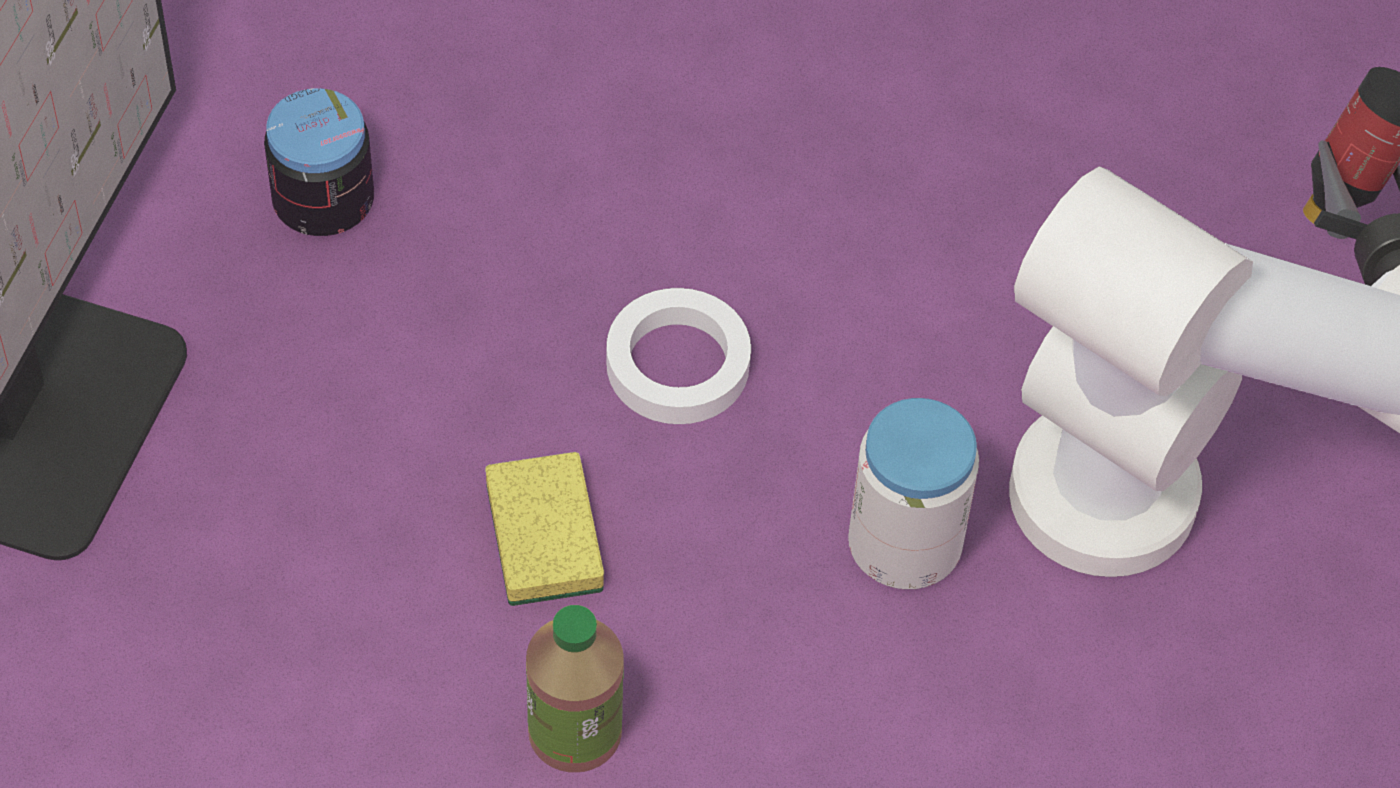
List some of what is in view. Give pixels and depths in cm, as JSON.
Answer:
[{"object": "sponge", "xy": [544, 529], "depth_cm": 232.4}]

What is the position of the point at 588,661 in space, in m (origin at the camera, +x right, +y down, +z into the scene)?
(-0.076, 0.183, 2.145)

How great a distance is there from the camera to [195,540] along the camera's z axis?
2341mm

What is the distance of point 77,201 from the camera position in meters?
2.331

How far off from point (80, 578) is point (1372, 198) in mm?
1030

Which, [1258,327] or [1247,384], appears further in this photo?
[1247,384]

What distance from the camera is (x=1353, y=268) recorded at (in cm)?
251.4

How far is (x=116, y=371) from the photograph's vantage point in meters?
2.410

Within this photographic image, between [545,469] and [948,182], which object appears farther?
[948,182]

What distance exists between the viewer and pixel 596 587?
2.318m

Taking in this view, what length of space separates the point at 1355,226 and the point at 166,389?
0.908m

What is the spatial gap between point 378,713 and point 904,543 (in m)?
0.400

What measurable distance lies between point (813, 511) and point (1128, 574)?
9.47 inches

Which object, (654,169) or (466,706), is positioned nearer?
(466,706)

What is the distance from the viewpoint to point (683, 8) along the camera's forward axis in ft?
8.673

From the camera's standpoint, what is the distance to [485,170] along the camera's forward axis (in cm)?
254.2

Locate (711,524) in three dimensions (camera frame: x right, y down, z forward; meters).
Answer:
(0.009, 0.098, 2.362)

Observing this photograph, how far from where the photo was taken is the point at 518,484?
7.694 feet
